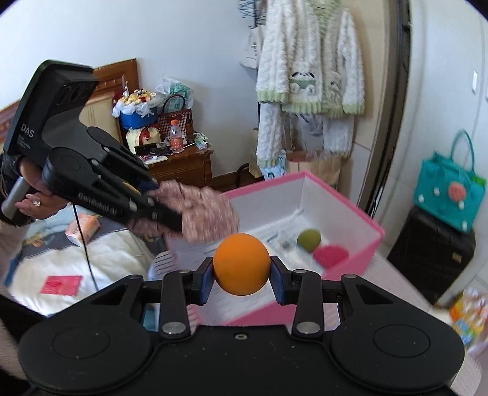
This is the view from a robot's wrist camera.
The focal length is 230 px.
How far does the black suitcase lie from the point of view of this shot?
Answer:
65.9 cm
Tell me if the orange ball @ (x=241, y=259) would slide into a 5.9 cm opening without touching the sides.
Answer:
Yes
